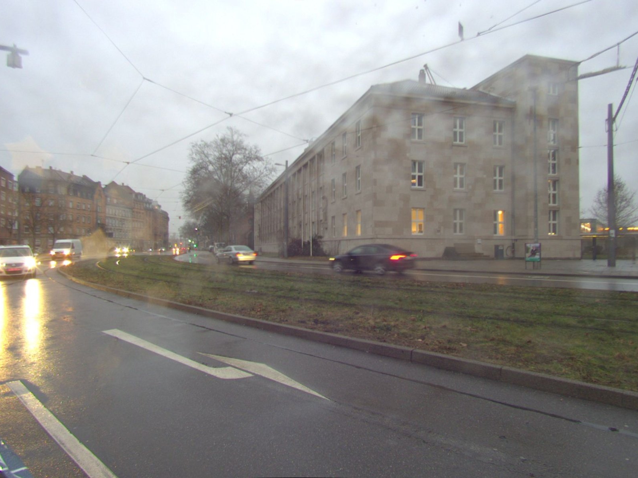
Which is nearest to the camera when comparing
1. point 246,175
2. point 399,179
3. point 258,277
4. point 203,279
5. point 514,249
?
point 203,279

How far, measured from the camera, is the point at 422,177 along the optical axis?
34.1 m

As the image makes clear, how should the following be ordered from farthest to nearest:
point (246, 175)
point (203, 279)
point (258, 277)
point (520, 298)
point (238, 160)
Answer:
point (246, 175) → point (238, 160) → point (258, 277) → point (203, 279) → point (520, 298)

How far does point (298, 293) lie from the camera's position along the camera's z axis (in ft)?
37.3

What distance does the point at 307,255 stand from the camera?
36.0m

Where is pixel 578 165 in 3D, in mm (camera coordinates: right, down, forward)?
(20666, -5696, 32615)

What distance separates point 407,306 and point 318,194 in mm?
35782

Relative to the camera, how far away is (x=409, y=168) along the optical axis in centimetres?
3008

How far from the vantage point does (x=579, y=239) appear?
32.3 m

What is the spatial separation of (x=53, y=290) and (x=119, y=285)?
2.08 m

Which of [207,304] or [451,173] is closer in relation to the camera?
[207,304]

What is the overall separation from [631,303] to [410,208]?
68.8ft

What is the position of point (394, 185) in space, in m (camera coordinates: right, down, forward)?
(5.56, -3.83, 29.75)

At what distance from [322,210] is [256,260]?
42.5 feet

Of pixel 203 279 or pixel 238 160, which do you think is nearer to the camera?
pixel 203 279

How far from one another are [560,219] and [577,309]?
27.5 metres

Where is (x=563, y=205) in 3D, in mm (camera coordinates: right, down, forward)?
(19197, -2548, 32109)

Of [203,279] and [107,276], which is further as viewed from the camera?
[107,276]

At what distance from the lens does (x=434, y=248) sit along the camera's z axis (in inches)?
1201

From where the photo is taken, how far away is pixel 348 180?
34423mm

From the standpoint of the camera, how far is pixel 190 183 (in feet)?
190

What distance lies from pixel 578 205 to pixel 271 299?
31599 millimetres

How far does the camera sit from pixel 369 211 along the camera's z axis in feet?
98.7
